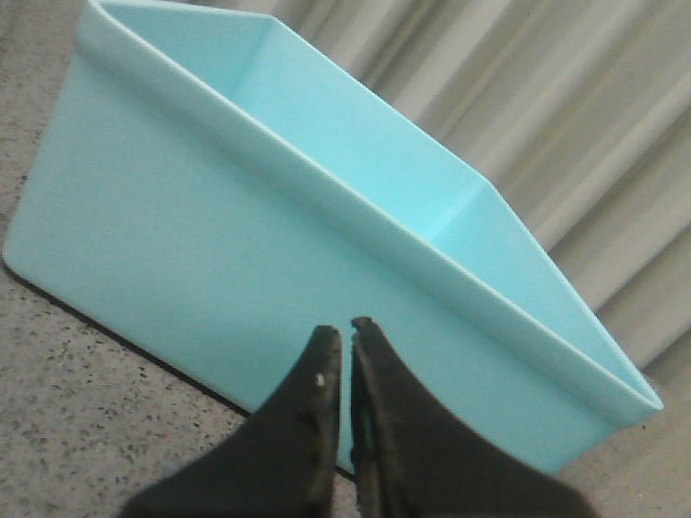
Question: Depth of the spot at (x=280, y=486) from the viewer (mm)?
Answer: That's 55 mm.

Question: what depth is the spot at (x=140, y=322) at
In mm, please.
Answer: Depth: 194 mm.

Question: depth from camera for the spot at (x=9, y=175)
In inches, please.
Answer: It's 9.3 in away.

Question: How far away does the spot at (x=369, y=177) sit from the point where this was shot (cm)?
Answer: Close to 47.7 cm.

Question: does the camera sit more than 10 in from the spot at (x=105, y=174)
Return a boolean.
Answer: False

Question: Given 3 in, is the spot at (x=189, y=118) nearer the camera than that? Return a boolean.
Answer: False

